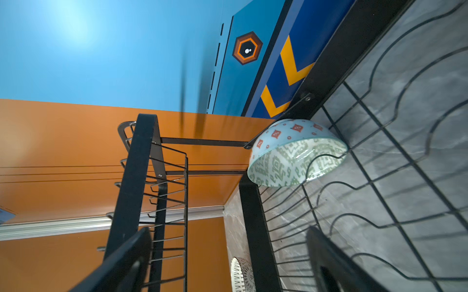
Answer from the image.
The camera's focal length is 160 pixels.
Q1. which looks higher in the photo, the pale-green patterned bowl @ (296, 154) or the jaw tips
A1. The pale-green patterned bowl @ (296, 154) is higher in the photo.

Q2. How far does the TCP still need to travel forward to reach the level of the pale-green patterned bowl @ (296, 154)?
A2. 159 mm ahead.

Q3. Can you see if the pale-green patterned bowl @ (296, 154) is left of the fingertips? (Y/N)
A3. N

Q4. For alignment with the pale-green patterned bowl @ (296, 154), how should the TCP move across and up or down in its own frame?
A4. It's 109 mm right and 45 mm down.

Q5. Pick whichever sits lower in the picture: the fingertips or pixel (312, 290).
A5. Pixel (312, 290) is lower in the picture.

